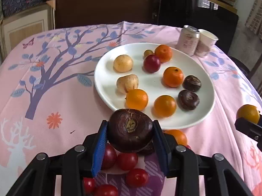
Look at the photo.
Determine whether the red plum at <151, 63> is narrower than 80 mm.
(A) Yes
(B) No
A
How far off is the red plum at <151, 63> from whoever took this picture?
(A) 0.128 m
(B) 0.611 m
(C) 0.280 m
C
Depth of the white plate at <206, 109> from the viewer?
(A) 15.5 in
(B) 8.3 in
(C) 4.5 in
B
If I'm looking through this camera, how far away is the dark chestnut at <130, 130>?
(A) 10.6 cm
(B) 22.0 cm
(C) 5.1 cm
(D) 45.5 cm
A
